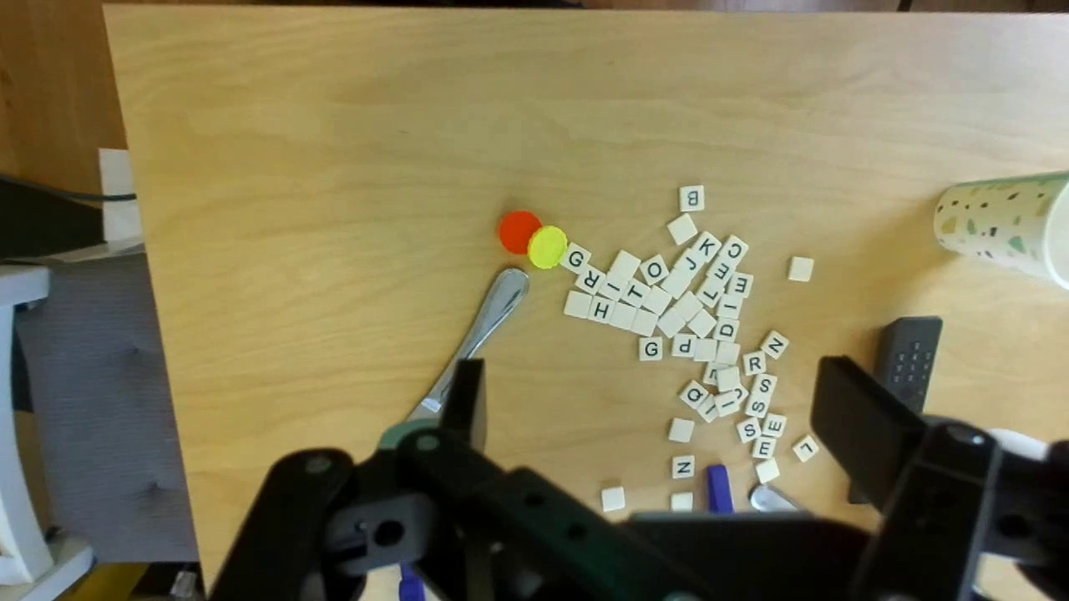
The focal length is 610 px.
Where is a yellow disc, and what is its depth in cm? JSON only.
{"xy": [549, 249], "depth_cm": 44.8}
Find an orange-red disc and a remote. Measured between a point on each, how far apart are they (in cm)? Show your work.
Orange-red disc: pixel (518, 230), depth ~ 44.1 cm
Remote: pixel (909, 360), depth ~ 51.4 cm
Gap across the image ~ 34.1 cm
Depth gap = 51.4 - 44.1 = 7.3 cm
Total distance = sqrt(gap across the image**2 + depth gap**2) = sqrt(34.1**2 + 7.3**2) = 34.9 cm
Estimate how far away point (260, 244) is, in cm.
42.7
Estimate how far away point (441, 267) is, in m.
0.448
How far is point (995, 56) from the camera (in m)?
0.490
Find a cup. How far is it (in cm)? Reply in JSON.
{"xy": [998, 226], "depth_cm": 44.3}
